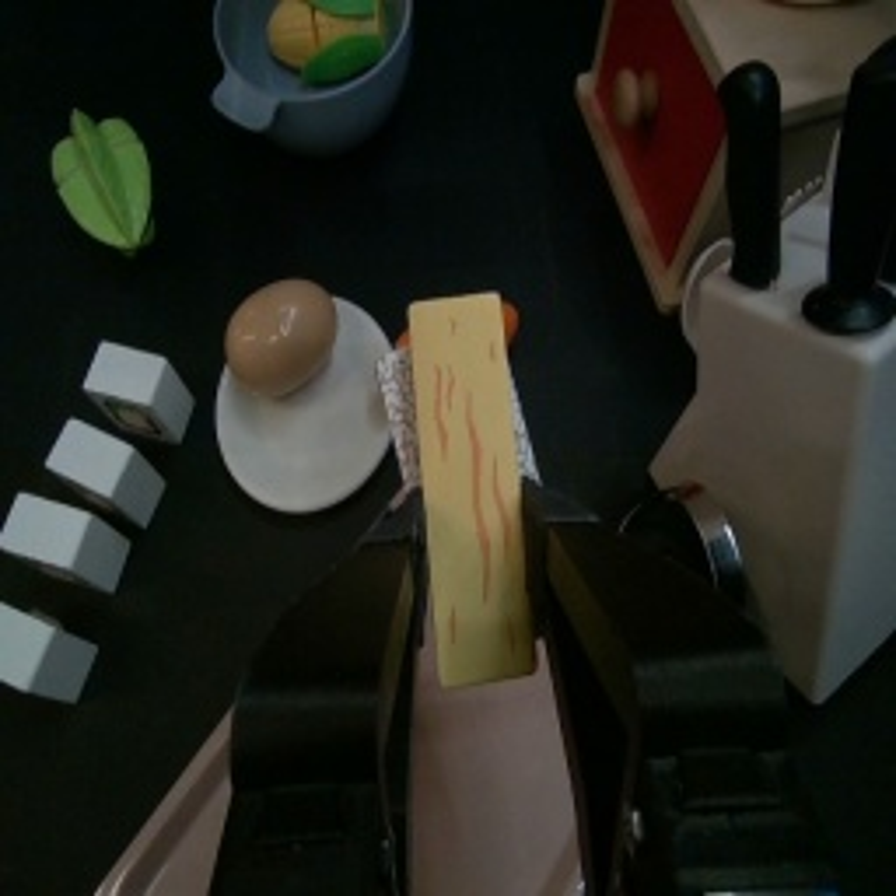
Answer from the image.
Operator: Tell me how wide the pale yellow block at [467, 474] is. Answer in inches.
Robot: 0.9 inches
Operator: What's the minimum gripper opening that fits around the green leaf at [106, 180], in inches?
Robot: 2.1 inches
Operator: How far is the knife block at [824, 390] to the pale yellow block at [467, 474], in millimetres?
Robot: 136 millimetres
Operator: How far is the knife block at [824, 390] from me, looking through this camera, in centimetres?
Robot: 18.5 centimetres
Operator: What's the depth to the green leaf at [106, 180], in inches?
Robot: 12.3 inches
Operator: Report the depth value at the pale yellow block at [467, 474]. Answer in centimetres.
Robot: 13.1 centimetres
